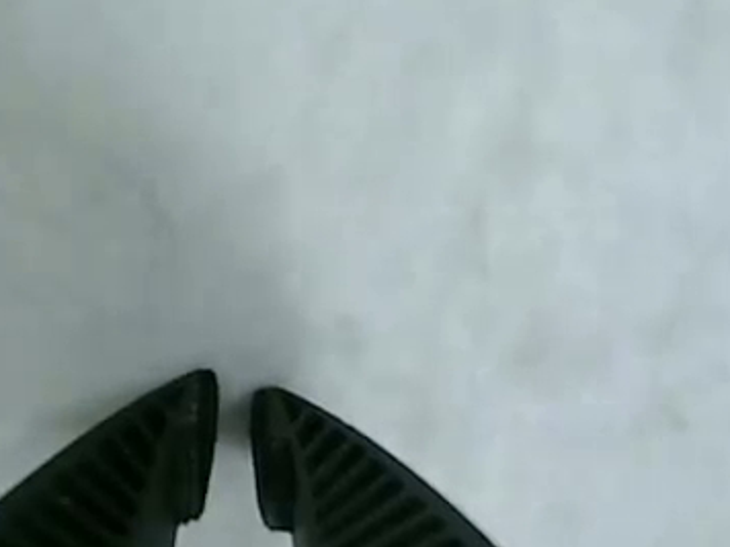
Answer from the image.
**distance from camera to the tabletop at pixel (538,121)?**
Approximately 14.2 cm.

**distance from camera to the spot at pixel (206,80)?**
Approximately 13.2 cm.

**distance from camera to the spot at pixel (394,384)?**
Approximately 15.1 cm.

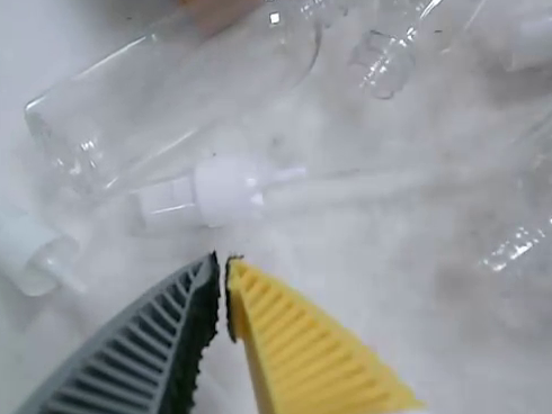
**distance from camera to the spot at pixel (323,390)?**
Approximately 9.0 cm.

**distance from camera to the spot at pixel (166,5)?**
Approximately 22.3 cm.

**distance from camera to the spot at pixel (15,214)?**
Approximately 17.7 cm.

